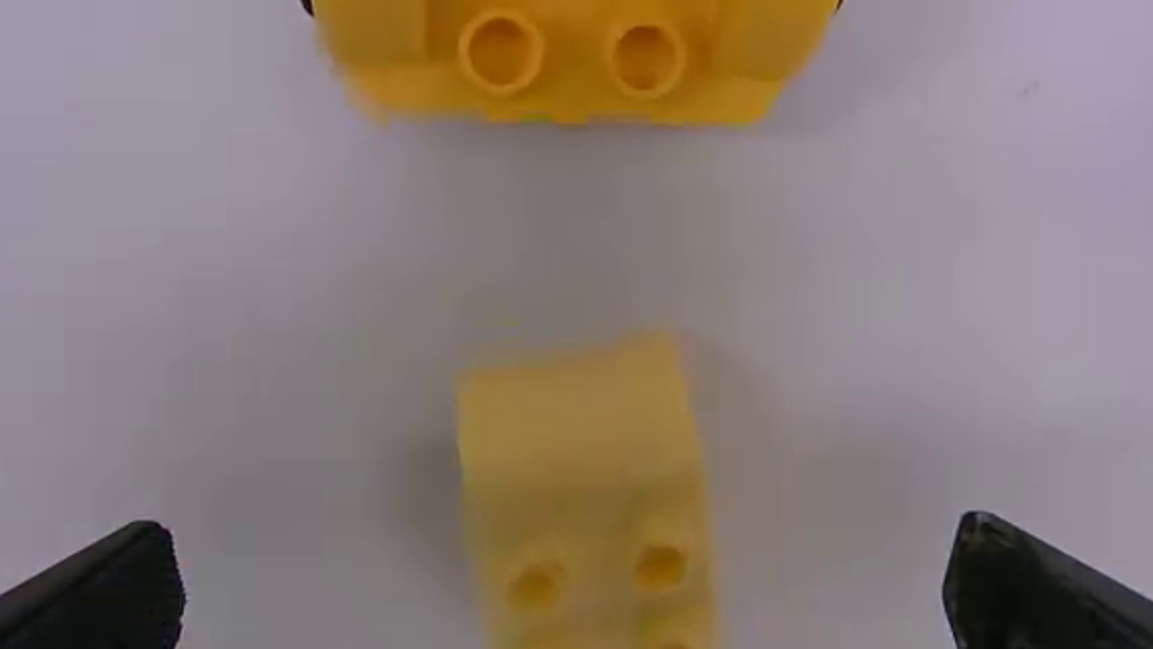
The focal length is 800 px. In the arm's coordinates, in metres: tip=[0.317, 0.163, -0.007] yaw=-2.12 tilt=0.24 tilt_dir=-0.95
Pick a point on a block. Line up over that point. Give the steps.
Block: pixel (578, 443)
Going straight down, the gripper lands at: (555, 527)
Error right in the image ~ 0.003 m
Error up in the image ~ 0.010 m
Image right, in the arm's axes = (cos(yaw), sin(yaw)) = (cos(-2.12), sin(-2.12)) = (-0.522, -0.853)
Image up, in the arm's axes = (-sin(yaw), cos(yaw)) = (0.853, -0.522)
Move = error right * image right + error up * image up = 0.003 * (-0.522, -0.853) + 0.010 * (0.853, -0.522) = (0.007, -0.008) m
Goal = tip + move = (0.317, 0.163) + (0.007, -0.008) = (0.324, 0.155) m
Distance to move = sqrt(0.007**2 + (-0.008)**2) = 0.011 m
Already lined up (within 0.02 m)? 0.011 < 0.02, so yes
